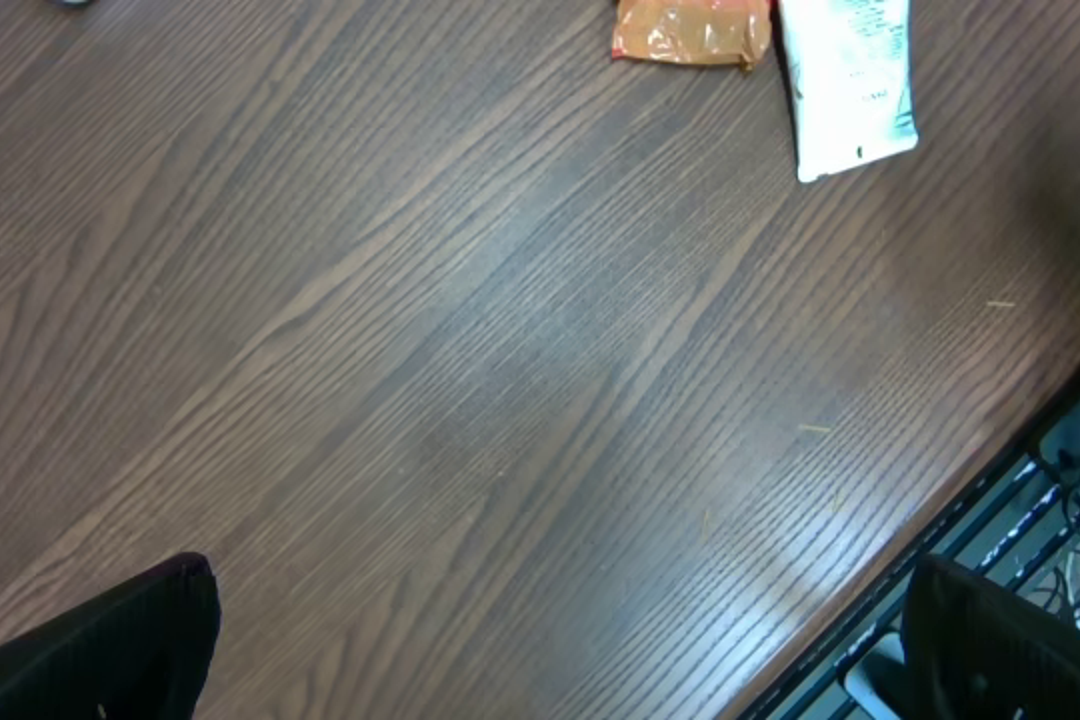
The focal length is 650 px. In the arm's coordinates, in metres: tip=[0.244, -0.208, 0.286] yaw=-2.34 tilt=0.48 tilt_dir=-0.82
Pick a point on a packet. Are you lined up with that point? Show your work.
Packet: at (671, 31)
Going straight down, the gripper lands at: (535, 431)
Offset right in the image ~ 0.076 m
Offset up in the image ~ 0.232 m
Image right, in the arm's axes = (cos(yaw), sin(yaw)) = (cos(-2.34), sin(-2.34)) = (-0.696, -0.718)
Image up, in the arm's axes = (-sin(yaw), cos(yaw)) = (0.718, -0.696)
Move = offset right * image right + offset up * image up = 0.076 * (-0.696, -0.718) + 0.232 * (0.718, -0.696) = (0.114, -0.216) m
Target = tip + move = (0.244, -0.208) + (0.114, -0.216) = (0.358, -0.424) m
Distance to move = sqrt(0.114**2 + (-0.216)**2) = 0.244 m
Lined up (within 0.02 m)? 0.244 >= 0.02, so no
